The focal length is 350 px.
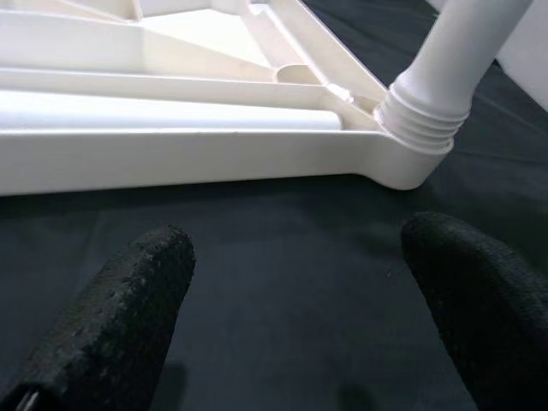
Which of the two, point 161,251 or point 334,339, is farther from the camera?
point 334,339

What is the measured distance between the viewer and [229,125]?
204 mm

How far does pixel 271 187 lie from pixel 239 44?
0.194 m

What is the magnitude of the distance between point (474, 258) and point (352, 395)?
93mm

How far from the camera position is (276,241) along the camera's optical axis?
0.186m

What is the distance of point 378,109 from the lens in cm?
24.0

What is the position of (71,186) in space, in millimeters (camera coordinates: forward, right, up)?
(172, -101, 9)

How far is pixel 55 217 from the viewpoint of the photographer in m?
0.166

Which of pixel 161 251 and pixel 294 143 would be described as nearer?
pixel 161 251

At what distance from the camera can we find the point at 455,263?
0.263ft

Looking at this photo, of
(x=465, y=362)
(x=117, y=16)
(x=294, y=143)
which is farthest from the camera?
(x=117, y=16)

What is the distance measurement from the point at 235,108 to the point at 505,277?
0.585 ft

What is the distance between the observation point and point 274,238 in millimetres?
186

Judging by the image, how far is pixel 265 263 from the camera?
17.5cm

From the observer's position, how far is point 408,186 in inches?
9.35

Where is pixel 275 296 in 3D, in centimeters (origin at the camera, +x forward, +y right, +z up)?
(16.3, -0.1, -4.3)

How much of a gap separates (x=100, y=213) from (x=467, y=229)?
0.528ft

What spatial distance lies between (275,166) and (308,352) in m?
0.107

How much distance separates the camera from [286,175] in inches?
8.55

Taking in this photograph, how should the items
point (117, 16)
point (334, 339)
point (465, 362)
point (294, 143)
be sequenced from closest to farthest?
point (465, 362), point (334, 339), point (294, 143), point (117, 16)

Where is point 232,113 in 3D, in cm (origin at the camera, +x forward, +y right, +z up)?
(20.8, -2.6, 5.5)

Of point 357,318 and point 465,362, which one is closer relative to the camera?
point 465,362
